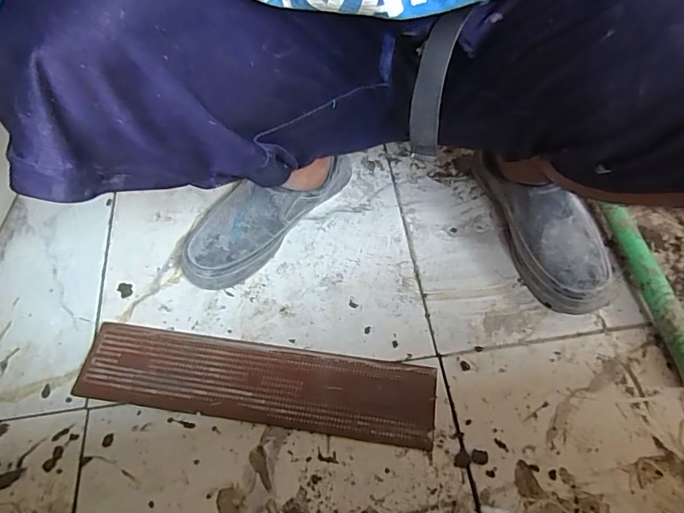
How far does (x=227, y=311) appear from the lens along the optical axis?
1.957ft

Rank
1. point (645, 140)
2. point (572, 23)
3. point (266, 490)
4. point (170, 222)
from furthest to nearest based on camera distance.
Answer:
point (170, 222) > point (266, 490) > point (572, 23) > point (645, 140)

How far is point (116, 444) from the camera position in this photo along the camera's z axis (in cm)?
52.3

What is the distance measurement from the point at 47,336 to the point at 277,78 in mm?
480

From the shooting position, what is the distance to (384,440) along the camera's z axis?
1.662 feet

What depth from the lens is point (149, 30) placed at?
0.786 feet

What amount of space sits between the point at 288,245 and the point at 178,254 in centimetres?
14.7

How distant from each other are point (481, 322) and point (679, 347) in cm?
20.3

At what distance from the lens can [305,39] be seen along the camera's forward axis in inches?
12.88

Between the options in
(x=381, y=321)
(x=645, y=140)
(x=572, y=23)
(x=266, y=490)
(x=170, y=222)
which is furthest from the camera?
(x=170, y=222)

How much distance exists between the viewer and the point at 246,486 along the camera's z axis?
49.3 cm

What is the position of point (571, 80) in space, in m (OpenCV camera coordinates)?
(0.144, -0.110, 0.302)

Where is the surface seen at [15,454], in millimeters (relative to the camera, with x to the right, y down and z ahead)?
(-358, 216, 527)

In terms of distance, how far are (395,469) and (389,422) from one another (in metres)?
0.046

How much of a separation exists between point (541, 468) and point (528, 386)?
0.084m

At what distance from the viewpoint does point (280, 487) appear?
491 mm

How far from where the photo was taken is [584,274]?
0.545 m

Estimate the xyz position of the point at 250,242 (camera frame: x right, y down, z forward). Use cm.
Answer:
(-11.1, -1.7, 58.9)

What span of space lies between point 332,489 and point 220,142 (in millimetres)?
366

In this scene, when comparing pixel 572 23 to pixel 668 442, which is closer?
pixel 572 23

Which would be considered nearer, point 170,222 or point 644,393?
point 644,393

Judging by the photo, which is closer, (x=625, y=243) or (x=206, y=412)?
(x=206, y=412)

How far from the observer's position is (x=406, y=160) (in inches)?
27.94
